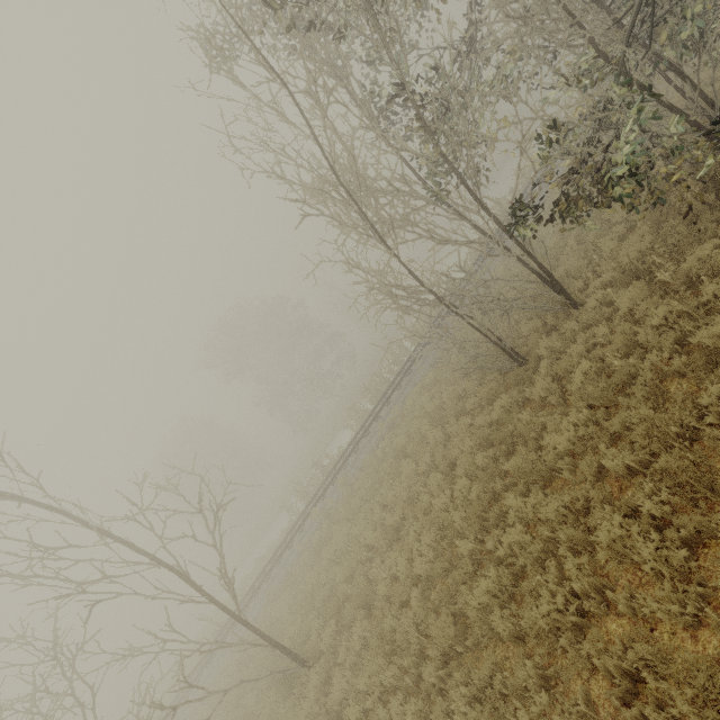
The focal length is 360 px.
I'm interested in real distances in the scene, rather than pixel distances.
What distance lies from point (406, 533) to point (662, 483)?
640 centimetres

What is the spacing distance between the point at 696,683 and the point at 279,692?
1103cm

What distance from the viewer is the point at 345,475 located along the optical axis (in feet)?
59.6

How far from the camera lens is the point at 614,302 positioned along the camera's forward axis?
26.3ft

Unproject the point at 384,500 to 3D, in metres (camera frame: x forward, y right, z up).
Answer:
(12.48, 0.84, -4.85)

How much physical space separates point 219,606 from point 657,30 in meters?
16.3

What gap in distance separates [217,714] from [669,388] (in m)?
18.9

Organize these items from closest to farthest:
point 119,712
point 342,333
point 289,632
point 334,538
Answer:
point 289,632, point 334,538, point 342,333, point 119,712

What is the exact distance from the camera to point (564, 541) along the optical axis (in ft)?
17.5

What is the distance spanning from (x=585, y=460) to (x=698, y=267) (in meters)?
3.73

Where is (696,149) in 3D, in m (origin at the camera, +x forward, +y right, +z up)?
(5.75, 5.38, 3.37)

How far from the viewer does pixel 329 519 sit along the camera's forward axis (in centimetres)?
1681

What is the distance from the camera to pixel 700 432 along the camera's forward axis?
4699mm

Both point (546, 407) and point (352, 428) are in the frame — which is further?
point (352, 428)

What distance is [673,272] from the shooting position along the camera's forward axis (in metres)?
6.50

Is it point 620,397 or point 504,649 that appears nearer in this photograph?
point 504,649

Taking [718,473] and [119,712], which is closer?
[718,473]

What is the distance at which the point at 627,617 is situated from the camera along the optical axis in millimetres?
4270

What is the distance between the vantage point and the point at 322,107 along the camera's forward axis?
643 centimetres

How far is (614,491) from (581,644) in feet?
6.92

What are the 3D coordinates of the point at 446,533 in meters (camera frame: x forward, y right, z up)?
(7.81, 1.87, -3.77)

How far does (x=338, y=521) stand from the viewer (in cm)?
1548

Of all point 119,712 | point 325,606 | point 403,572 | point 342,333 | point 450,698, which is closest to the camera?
point 450,698
